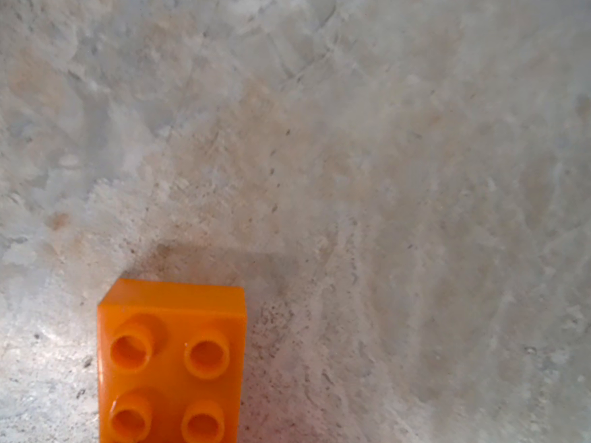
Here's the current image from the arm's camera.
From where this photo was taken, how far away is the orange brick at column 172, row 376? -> 0.085 metres
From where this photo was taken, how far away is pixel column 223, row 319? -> 0.087 metres
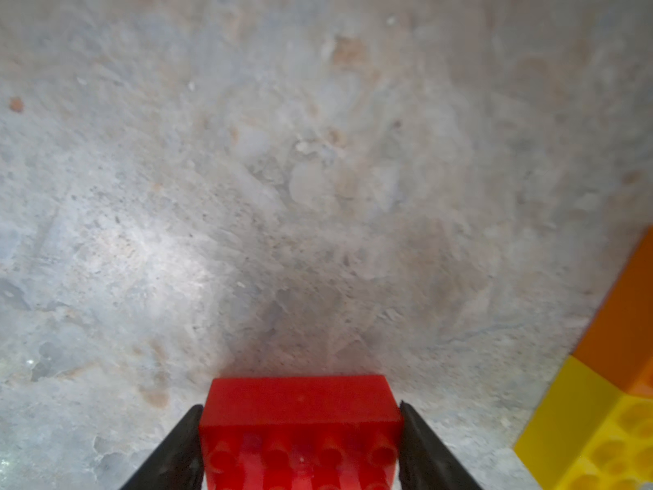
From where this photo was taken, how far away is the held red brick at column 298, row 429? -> 0.080 metres
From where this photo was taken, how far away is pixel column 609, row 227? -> 0.101 metres
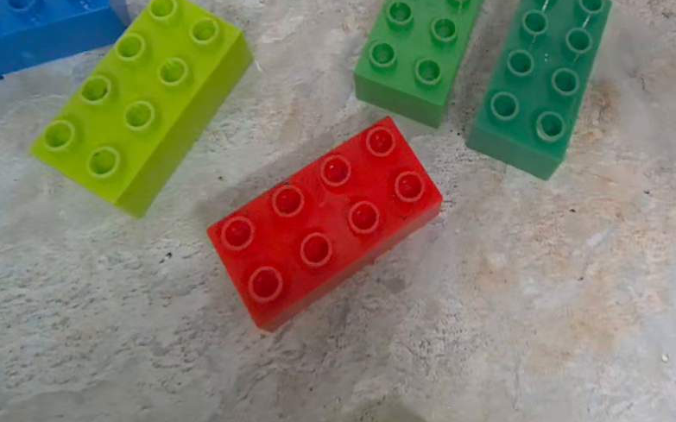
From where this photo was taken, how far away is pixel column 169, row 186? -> 0.202 metres
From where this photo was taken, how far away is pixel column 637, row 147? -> 0.186 metres
